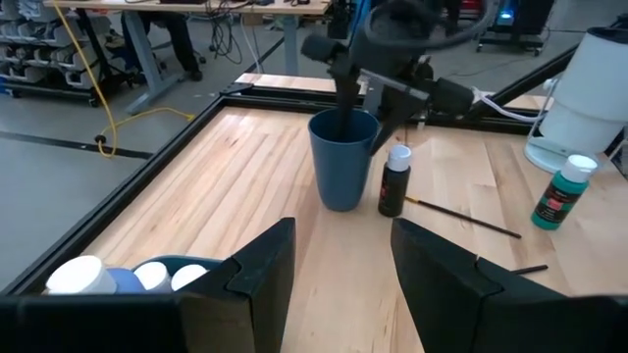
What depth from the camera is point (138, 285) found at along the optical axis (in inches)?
7.98

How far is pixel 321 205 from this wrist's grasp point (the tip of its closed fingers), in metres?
0.34

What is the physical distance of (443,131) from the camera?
1.957ft

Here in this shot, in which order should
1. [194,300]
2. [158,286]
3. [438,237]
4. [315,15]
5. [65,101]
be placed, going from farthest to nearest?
[65,101] → [315,15] → [158,286] → [438,237] → [194,300]

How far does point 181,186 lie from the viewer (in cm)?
49.0

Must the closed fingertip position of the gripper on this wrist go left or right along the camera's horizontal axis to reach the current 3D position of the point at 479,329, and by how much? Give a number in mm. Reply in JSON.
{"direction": "right", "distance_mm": 20}

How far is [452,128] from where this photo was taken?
605 mm

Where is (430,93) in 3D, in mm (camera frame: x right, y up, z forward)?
(115, 87, 321)

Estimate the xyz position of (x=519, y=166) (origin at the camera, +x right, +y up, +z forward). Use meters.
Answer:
(0.330, 0.021, 0.512)

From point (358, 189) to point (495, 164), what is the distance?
10.40 inches

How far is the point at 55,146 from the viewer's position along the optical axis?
2139 millimetres

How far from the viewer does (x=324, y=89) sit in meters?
0.73

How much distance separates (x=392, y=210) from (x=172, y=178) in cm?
34.5

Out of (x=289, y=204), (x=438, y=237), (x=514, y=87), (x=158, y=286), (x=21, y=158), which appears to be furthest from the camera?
(x=21, y=158)

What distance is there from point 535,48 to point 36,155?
4.51m

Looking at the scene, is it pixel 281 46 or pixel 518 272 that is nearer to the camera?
pixel 518 272

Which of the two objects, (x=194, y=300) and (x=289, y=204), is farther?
(x=289, y=204)

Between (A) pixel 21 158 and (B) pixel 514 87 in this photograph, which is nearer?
(B) pixel 514 87

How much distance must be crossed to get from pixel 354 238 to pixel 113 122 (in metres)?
2.54

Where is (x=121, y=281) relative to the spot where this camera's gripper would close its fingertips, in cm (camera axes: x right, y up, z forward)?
(-13.4, -4.6, 8.9)

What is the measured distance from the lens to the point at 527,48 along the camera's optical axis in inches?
132.97

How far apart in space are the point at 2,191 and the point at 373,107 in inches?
87.43

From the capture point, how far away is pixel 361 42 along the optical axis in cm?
28.3

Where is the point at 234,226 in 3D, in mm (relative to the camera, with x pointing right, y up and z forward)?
(-110, -64, 424)

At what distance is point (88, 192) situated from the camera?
5.799ft

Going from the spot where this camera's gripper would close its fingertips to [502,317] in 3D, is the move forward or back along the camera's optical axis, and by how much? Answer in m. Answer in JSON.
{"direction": "back", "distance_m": 0.058}

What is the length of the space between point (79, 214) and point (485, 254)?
189.9 cm
